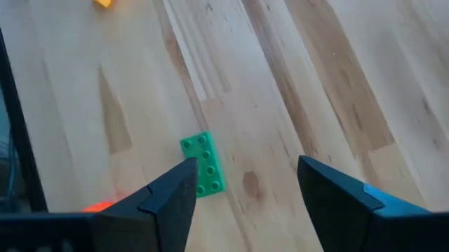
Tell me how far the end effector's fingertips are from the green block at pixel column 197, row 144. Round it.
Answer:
That's about 14 cm.
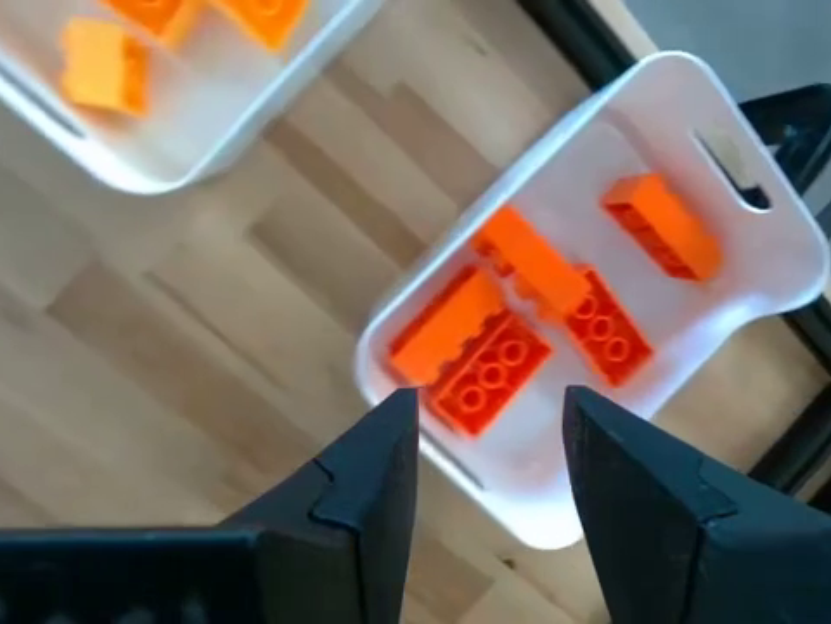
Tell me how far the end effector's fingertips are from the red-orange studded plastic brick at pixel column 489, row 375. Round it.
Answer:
That's about 19 cm.
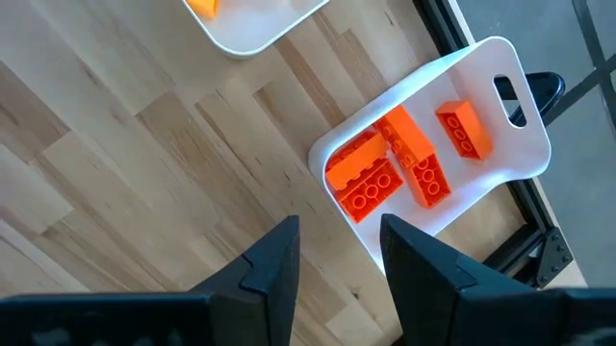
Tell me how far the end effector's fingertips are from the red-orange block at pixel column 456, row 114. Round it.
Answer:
That's about 25 cm.
